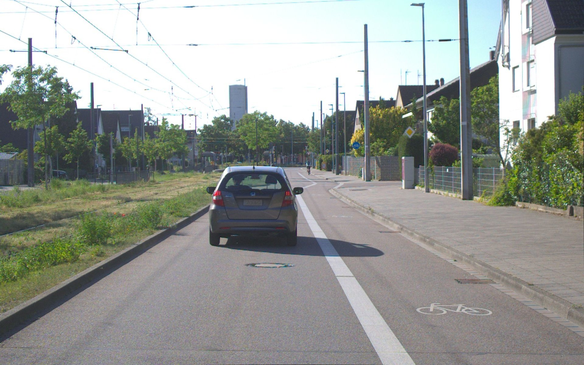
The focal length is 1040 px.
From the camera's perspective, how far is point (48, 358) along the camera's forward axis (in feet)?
26.6

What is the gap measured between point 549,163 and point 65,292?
66.4ft

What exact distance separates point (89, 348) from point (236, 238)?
10.8 m

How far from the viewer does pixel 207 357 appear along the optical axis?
8.27 metres

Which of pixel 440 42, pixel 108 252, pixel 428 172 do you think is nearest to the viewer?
pixel 108 252

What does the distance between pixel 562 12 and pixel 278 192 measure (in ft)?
99.2

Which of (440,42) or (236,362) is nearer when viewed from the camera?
(236,362)

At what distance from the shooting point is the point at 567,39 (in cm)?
4575

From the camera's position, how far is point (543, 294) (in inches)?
467

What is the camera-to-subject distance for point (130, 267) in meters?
15.4

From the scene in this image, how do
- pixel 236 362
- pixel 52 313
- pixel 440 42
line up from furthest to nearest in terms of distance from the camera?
pixel 440 42
pixel 52 313
pixel 236 362

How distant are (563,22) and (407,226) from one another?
23.9 metres

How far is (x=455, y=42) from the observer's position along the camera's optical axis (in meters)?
38.3

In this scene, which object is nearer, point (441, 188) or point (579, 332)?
point (579, 332)

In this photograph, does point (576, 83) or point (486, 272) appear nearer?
point (486, 272)

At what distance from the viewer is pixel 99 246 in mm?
18327

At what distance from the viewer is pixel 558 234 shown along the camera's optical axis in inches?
804

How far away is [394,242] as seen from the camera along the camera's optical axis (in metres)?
21.2

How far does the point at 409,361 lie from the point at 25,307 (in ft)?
13.6

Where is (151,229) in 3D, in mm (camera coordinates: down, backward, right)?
(1095, -22542, -2994)

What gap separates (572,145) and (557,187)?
7.71 feet

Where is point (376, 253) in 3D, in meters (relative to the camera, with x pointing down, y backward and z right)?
(1.32, -18.66, 1.54)

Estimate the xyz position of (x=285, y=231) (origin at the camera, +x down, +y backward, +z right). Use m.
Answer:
(0.94, -18.67, -0.08)
